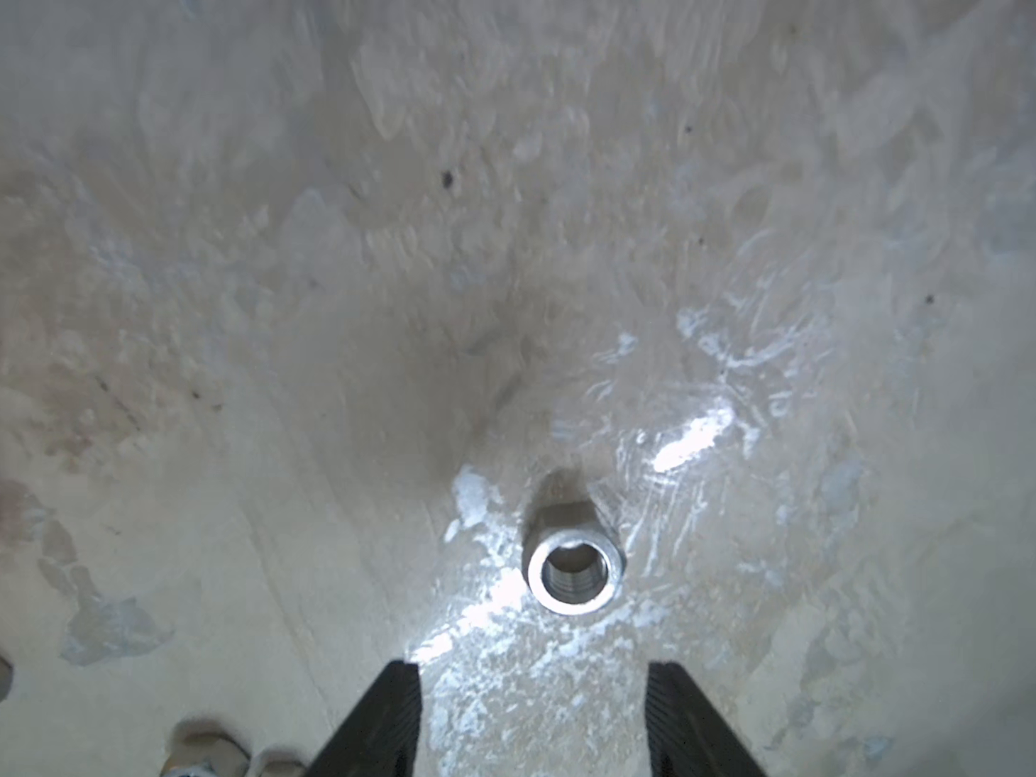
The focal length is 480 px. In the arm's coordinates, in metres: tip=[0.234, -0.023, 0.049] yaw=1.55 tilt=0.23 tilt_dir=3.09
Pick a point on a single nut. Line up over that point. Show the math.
Single nut: at (570, 572)
Where the gripper would land: (535, 606)
Gap right in the image ≈ 0.010 m
Gap up in the image ≈ 0.003 m
Image right, in the arm's axes = (cos(yaw), sin(yaw)) = (cos(1.55), sin(1.55)) = (0.021, 1.000)
Image up, in the arm's axes = (-sin(yaw), cos(yaw)) = (-1.000, 0.021)
Move = gap right × image right + gap up × image up = 0.010 × (0.021, 1.000) + 0.003 × (-1.000, 0.021) = (-0.003, 0.010) m
Target = tip + move = (0.234, -0.023) + (-0.003, 0.010) = (0.231, -0.013) m
Distance to move = √((-0.003)² + 0.010²) = 0.010 m
Lined up before moving (within 0.02 m)? 0.010 < 0.02, so yes
